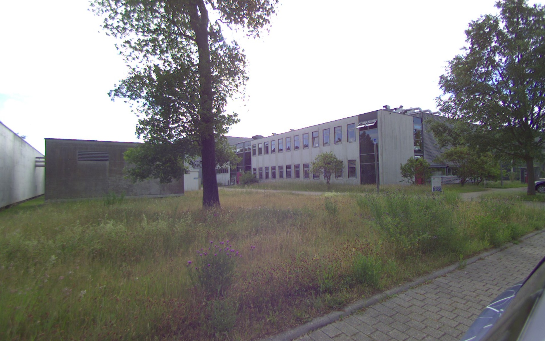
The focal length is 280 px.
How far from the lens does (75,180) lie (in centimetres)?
1815

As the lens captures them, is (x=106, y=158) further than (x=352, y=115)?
No

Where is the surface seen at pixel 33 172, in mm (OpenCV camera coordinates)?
(-21831, 489, 26098)

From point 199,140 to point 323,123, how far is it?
87.8 ft

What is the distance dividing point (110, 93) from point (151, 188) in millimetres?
11799

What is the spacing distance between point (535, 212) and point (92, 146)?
2240cm

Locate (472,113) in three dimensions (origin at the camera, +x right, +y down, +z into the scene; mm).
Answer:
(11773, -3009, 16299)

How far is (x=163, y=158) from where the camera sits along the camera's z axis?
1233cm

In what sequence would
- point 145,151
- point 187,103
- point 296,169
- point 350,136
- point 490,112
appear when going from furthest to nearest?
point 296,169
point 350,136
point 490,112
point 145,151
point 187,103

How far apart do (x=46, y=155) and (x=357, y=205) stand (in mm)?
18572

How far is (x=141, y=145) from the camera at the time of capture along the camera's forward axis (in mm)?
10648

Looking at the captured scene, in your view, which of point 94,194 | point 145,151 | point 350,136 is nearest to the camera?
point 145,151

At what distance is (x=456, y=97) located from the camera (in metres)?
16.1

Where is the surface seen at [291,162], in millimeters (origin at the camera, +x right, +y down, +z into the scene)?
(3208, -732, 40608)

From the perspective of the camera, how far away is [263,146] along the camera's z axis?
153ft

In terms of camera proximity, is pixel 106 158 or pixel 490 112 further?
pixel 106 158

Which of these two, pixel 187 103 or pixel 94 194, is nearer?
pixel 187 103

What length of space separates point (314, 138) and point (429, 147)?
1372 cm

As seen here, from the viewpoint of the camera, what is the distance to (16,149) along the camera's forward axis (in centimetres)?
1897

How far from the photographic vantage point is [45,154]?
56.9 ft

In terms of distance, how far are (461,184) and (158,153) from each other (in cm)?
2663

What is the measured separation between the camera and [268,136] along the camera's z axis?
45360 mm

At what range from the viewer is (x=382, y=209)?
18.7 feet
